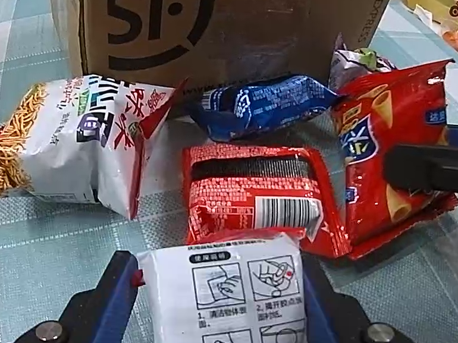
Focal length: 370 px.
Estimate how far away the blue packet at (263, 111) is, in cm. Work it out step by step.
Physical size ≈ 2.7 cm
Endpoints: (256, 82), (268, 132)
Apparent size = √((268 − 256)² + (132 − 82)²) = 51 px
Distance = focal length × physical size ÷ apparent size = 370 × 2.7 ÷ 51 = 19.6 cm
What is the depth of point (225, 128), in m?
0.192
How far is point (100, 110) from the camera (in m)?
0.153
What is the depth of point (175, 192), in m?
0.196
